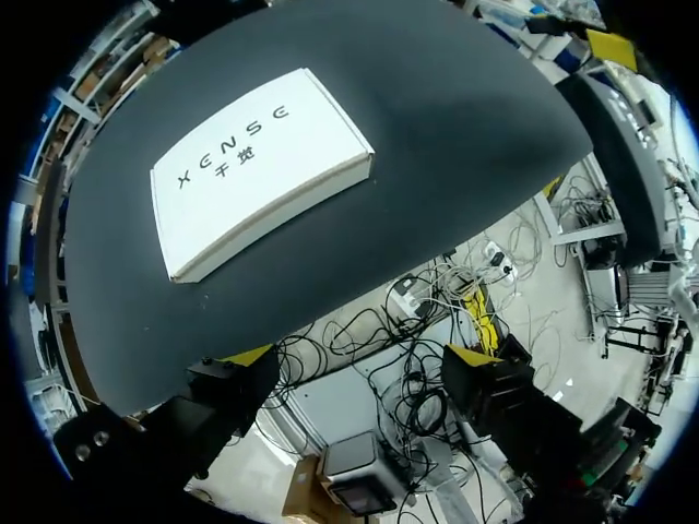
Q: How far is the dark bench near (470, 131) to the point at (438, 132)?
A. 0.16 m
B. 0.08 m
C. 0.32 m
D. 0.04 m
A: D
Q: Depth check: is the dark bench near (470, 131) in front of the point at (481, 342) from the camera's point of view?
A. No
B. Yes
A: B
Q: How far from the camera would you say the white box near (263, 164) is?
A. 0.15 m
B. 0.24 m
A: A
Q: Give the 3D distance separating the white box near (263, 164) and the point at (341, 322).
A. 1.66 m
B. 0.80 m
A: B
